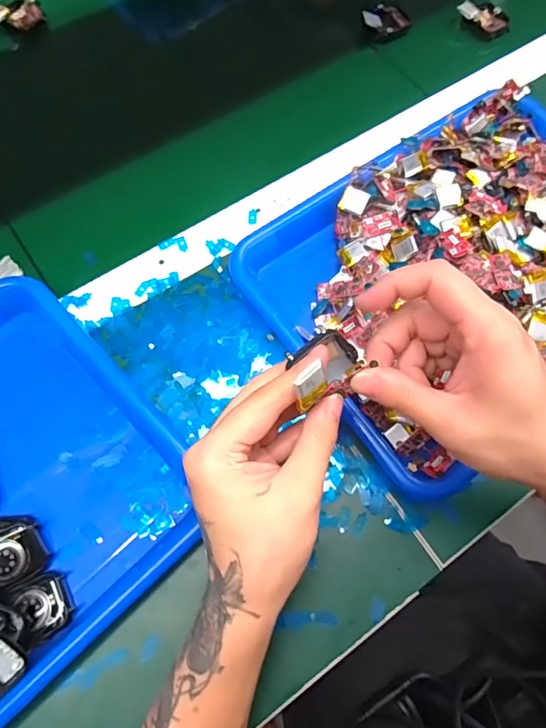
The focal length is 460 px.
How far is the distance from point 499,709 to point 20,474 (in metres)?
0.44

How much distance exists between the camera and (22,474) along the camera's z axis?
0.34 meters

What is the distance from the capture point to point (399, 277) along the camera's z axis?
23.1cm

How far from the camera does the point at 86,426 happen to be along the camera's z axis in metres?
0.35

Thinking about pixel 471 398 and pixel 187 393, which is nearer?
pixel 471 398

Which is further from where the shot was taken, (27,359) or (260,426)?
(27,359)

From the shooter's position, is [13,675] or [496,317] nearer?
[496,317]

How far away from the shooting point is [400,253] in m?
0.36

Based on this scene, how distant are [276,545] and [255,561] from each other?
13 mm

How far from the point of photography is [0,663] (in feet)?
0.90

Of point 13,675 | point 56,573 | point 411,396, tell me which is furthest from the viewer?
point 56,573

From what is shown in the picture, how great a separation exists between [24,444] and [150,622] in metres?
0.16

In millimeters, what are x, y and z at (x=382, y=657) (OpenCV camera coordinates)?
(95, 254, 385)

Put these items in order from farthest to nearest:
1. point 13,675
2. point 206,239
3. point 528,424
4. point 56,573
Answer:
point 206,239 > point 56,573 > point 13,675 > point 528,424

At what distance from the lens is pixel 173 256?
40.3cm

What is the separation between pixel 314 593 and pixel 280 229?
0.28 metres

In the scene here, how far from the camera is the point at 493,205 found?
1.171ft

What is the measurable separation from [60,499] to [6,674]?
10.5 centimetres

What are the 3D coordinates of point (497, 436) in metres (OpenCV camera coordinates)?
(0.109, 0.036, 0.217)

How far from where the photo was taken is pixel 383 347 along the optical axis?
255mm

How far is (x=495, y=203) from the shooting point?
359mm

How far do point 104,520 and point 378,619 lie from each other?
0.20 meters

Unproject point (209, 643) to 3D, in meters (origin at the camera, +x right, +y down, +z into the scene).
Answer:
(-0.031, 0.137, 0.223)
